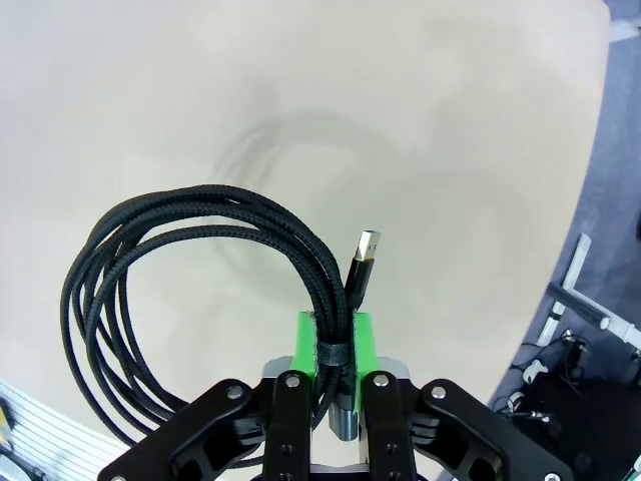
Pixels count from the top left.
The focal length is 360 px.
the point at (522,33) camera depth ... 22.9 cm
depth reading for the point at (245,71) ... 23.1 cm
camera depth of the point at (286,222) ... 12.9 cm
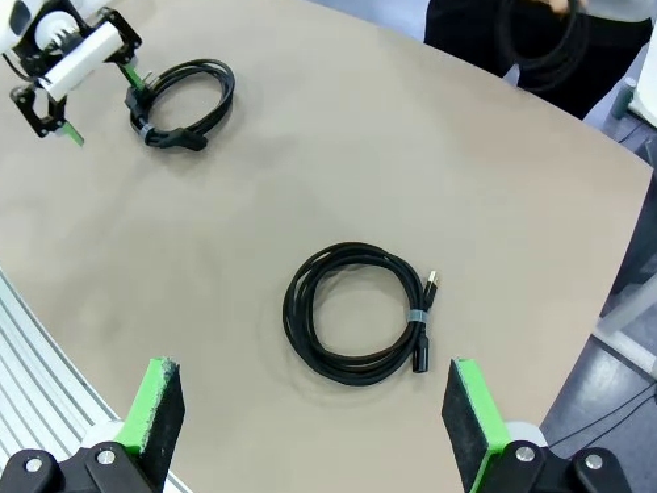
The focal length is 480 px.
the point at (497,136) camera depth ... 53.4 cm
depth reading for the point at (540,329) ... 42.9 cm
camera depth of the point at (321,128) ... 56.3 cm
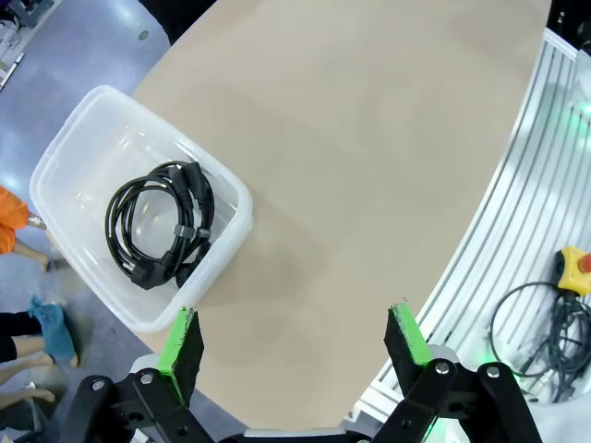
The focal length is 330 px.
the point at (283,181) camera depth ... 46.6 cm
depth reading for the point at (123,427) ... 8.8 cm
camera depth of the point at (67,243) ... 37.1 cm
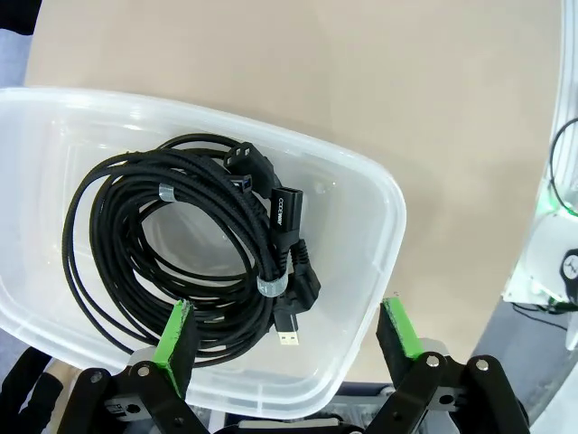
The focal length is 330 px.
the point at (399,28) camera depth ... 25.6 cm
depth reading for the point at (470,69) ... 26.8 cm
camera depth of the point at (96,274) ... 30.4 cm
